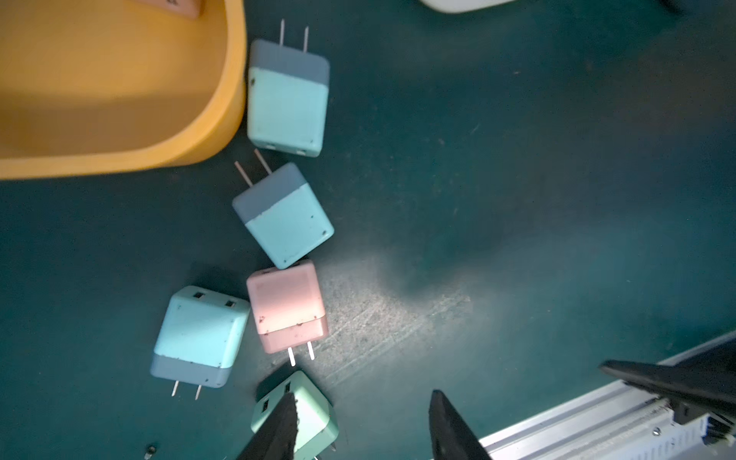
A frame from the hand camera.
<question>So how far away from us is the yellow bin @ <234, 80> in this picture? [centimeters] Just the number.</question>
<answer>9.3</answer>
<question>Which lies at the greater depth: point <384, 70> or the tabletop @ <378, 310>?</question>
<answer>tabletop @ <378, 310></answer>
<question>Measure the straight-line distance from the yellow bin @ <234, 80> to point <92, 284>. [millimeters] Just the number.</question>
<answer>147</answer>
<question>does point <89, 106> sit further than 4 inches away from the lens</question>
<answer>Yes.</answer>
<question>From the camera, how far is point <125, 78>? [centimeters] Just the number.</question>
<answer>13.6</answer>
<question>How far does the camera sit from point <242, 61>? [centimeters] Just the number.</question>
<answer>9.4</answer>
